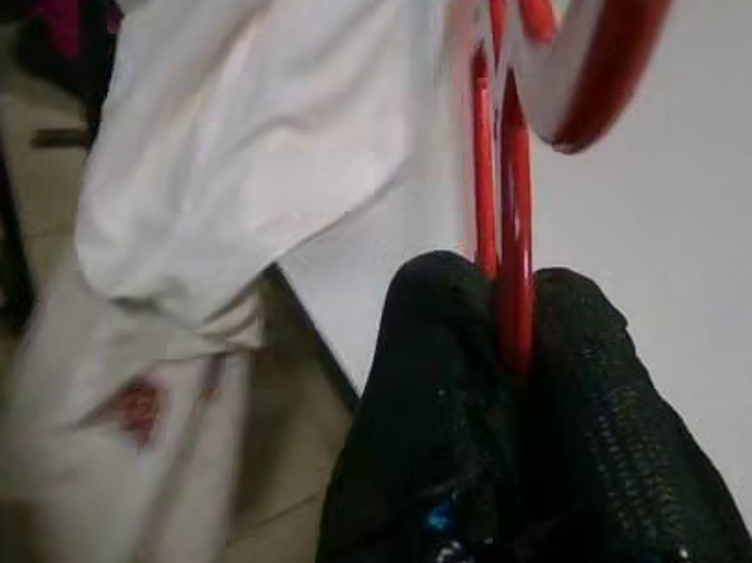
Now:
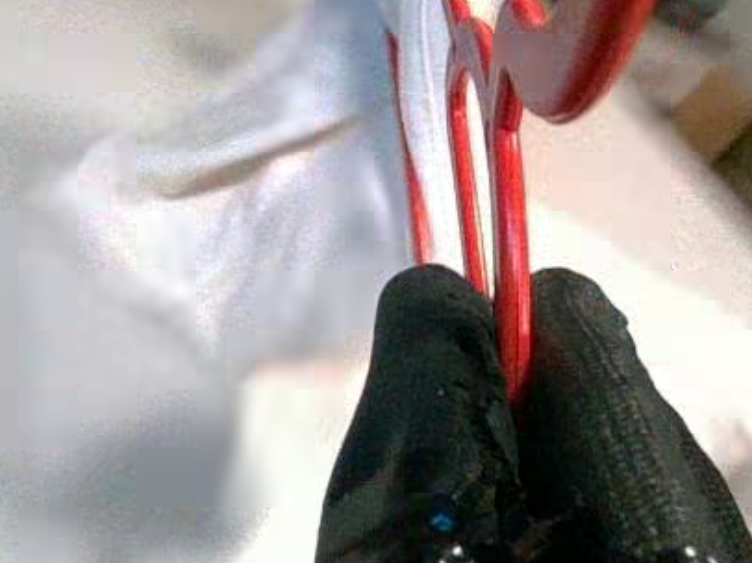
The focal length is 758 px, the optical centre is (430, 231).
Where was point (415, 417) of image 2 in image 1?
on the gripper
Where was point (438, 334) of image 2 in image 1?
on the gripper
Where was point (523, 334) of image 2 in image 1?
on the gripper
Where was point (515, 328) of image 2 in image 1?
on the gripper
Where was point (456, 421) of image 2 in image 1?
on the gripper
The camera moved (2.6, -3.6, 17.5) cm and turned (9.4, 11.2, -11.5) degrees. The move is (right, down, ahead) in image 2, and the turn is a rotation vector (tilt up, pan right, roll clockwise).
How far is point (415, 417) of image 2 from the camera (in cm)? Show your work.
Same point in image 1: it moves with the camera, so can't triangulate
Depth by eye ≈ 6.4 cm
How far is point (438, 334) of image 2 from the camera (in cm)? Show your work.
Same point in image 1: it moves with the camera, so can't triangulate
Depth by eye ≈ 7.4 cm
